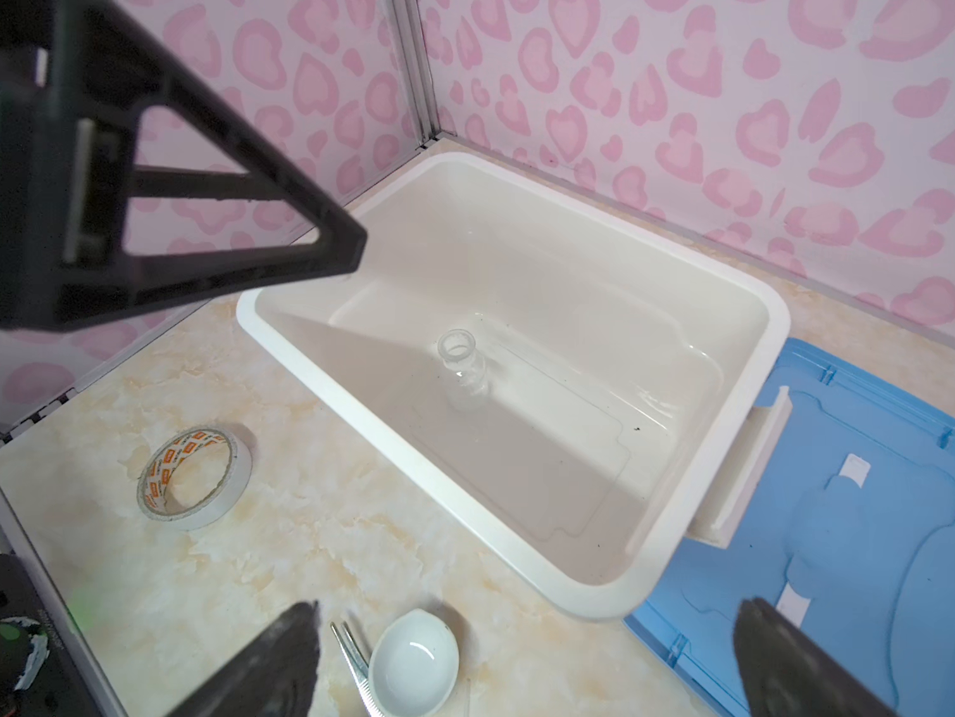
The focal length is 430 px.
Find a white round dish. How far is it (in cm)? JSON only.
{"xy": [416, 658], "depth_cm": 32.2}
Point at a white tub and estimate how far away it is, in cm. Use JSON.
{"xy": [631, 339], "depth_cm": 38.6}
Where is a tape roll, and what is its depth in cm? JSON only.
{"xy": [193, 439], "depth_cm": 42.6}
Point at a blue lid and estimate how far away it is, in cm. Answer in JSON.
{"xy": [905, 552], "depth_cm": 34.8}
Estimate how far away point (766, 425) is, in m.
0.231
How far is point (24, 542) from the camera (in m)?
0.394
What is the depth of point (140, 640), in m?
0.348
